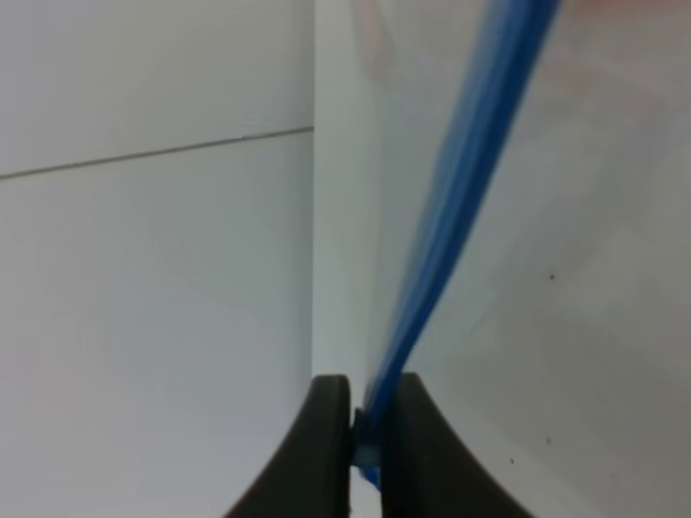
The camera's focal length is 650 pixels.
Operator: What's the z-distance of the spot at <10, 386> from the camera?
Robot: 18.6 in
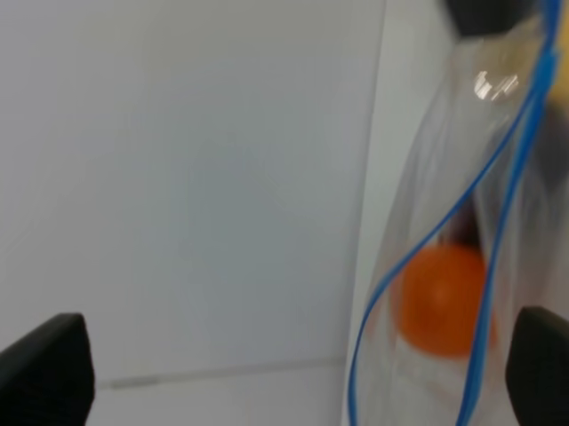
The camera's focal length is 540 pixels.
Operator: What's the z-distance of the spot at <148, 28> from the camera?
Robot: 16.6 in
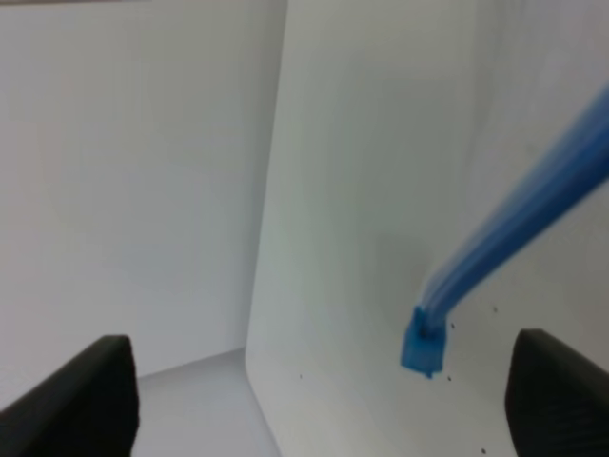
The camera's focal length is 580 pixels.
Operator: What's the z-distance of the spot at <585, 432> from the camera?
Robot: 3.7 in
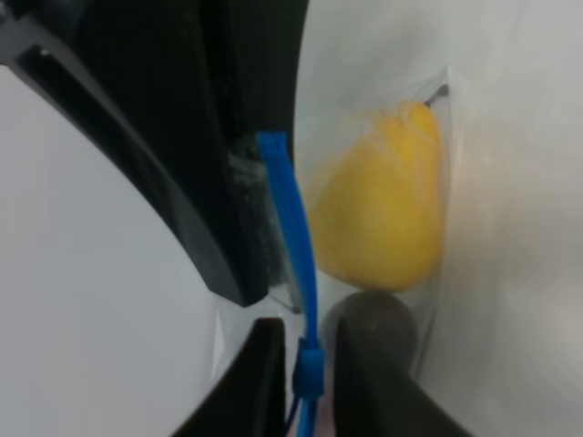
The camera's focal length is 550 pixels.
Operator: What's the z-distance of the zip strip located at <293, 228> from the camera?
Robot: 4.4 in
